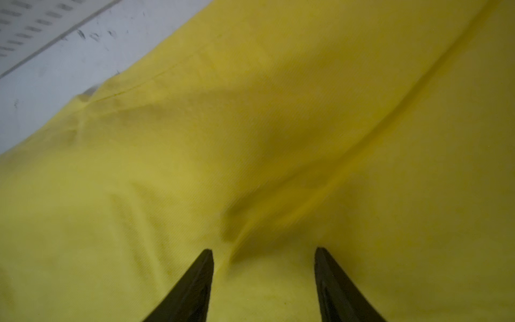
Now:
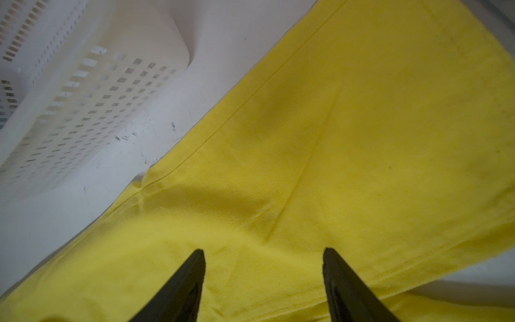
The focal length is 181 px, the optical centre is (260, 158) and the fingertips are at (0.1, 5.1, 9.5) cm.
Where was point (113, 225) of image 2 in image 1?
[30, 157]
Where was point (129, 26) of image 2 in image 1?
out of view
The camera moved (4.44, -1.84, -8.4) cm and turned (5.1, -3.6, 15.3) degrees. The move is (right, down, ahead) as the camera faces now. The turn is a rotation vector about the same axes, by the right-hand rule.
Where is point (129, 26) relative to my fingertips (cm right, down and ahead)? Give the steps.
Same point in image 1: out of view, so can't triangulate
Estimated depth ≈ 11.0 cm
Right of the camera ≈ -8.0 cm
Down from the camera ≈ -7.5 cm
Offset = (right, down, depth) - fingertips = (-8.0, -7.5, 11.0) - (0.1, 5.1, 9.5) = (-8.1, -12.6, 1.5) cm
Between the fingers? no
